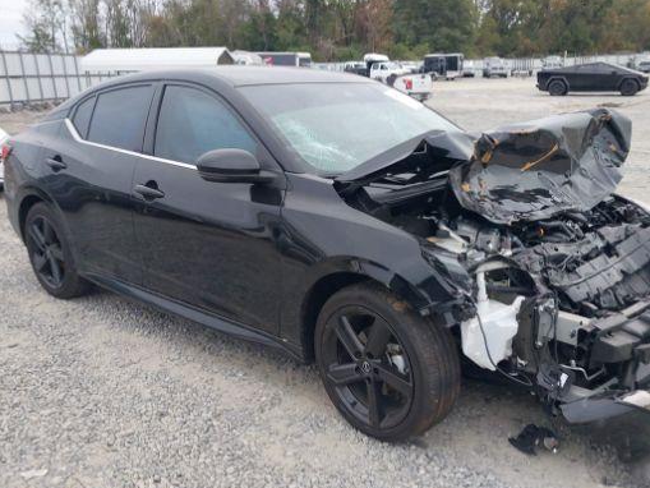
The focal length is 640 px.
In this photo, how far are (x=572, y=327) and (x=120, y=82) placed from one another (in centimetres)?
339

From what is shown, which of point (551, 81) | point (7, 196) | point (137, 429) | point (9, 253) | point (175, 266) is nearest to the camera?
point (137, 429)

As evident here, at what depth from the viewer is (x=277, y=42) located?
6611 centimetres

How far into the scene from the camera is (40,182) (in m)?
4.83

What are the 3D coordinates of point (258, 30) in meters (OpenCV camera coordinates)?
(-6.82, -22.05, 67.03)

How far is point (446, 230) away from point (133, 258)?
2153 mm

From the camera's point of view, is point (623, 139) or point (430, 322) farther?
point (623, 139)

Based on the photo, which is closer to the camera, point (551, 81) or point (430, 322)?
point (430, 322)

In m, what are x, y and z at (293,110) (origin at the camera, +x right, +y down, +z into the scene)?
(-0.18, -0.75, 3.62)

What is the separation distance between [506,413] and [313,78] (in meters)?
2.33

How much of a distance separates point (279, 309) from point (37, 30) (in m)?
74.0

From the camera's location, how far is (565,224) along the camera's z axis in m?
3.12

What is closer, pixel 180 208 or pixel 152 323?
pixel 180 208

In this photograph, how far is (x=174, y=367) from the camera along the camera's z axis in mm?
3905

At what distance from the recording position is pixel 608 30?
79.1m

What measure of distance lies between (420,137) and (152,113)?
1.88 m

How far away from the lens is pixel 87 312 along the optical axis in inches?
190

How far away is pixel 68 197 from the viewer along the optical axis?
15.0ft

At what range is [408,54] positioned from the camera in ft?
239

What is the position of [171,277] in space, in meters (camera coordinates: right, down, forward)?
(-0.92, 0.21, 3.89)

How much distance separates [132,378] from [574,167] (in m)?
2.74

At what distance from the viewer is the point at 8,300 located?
5.16 meters

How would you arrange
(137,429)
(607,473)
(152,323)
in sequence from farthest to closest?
1. (152,323)
2. (137,429)
3. (607,473)
